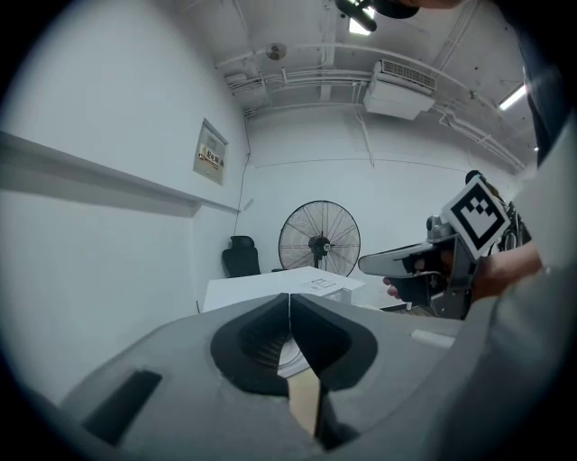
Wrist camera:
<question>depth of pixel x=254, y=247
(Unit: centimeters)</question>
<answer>173.2</answer>
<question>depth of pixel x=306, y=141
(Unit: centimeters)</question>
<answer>173.4</answer>
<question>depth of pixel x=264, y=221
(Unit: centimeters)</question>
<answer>175.0</answer>
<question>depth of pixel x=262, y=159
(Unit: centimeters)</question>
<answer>179.8</answer>
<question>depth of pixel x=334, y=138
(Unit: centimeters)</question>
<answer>168.5</answer>
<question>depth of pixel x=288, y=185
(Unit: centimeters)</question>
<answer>173.8</answer>
